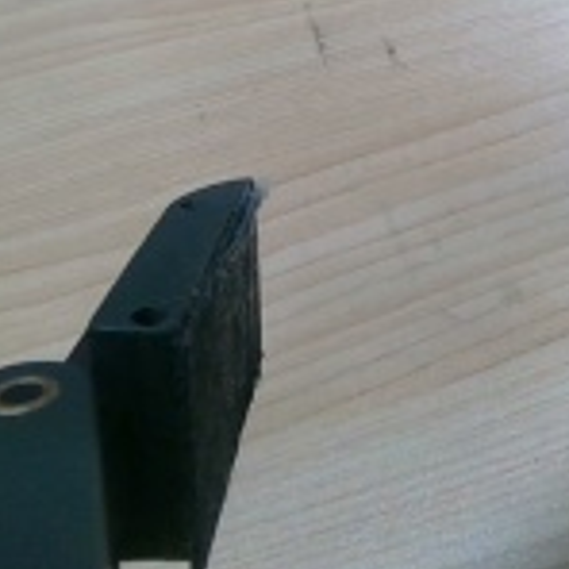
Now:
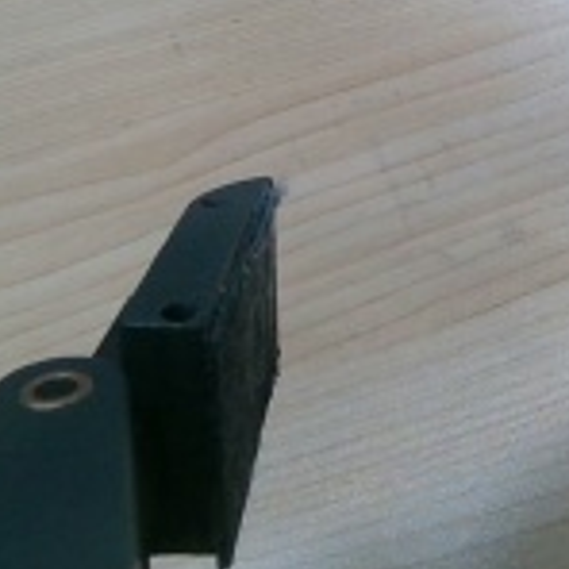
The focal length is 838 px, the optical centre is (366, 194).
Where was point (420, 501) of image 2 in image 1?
[424, 548]
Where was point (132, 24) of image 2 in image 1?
[160, 95]
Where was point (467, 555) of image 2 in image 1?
out of view
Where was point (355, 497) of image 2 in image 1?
[364, 544]
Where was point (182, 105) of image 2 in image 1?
[206, 172]
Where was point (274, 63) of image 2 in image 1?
[292, 131]
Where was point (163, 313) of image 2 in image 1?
on the gripper
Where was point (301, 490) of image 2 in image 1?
[314, 537]
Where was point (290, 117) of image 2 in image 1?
[306, 182]
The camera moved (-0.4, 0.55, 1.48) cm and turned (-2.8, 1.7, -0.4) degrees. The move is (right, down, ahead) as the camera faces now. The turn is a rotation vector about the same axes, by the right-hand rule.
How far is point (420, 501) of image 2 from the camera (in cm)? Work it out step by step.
In image 1: (424, 548)
Lens distortion: small
Corrected for the turn = (424, 548) rotated by (2.8, -1.7, 0.4) degrees = (396, 500)
Parallax in x = 396 - 420 = -24 px
Pixels from centre = 396 - 366 = 30 px
Depth = (focal length · move right - pixels from centre · move ahead) / parallax = (838 · (-0.4) - 30 · 1.48) / (-24) = (-335.2 - 44.4) / (-24) = -379.6 / (-24) = 15.8 cm
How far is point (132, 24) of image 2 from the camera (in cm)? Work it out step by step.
In image 1: (160, 95)
Lens distortion: small
Corrected for the turn = (160, 95) rotated by (2.8, -1.7, 0.4) degrees = (133, 51)
Parallax in y = 51 - 24 = 27 px
Pixels from centre = 51 - 194 = -143 px
Depth = (focal length · move down - pixels from centre · move ahead) / parallax = (838 · 0.55 - (-143) · 1.48) / 27 = (460.9 - (-211.64)) / 27 = 672.54 / 27 = 24.9 cm
